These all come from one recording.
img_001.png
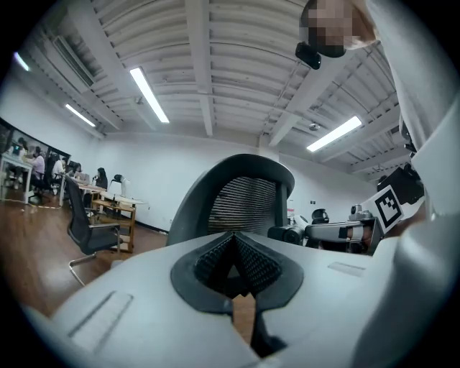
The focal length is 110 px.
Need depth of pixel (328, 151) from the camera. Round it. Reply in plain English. Roughly 2.6 meters.
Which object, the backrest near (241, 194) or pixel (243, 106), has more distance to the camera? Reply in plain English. Probably pixel (243, 106).
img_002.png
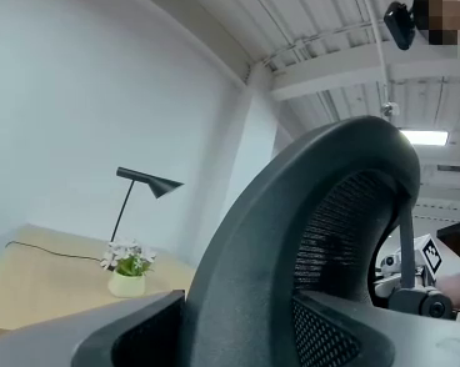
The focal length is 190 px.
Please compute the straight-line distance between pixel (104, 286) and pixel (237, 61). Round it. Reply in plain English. roughly 2.3 meters
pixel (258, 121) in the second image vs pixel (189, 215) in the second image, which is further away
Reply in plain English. That would be pixel (258, 121) in the second image.
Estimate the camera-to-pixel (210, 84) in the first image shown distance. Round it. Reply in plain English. It's 1.5 meters away.
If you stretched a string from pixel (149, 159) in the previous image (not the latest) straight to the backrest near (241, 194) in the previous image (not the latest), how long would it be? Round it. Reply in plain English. I'd say 3.4 meters.
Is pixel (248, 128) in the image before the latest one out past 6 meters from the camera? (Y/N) N
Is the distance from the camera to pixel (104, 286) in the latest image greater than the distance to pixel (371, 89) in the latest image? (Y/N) N
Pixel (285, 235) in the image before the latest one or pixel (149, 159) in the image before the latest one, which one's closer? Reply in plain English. Pixel (285, 235) in the image before the latest one is closest.
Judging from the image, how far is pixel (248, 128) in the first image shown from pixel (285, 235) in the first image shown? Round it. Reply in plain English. About 2.9 meters, straight-line.
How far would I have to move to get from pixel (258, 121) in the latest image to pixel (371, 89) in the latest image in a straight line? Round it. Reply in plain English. Just about 1.5 meters.
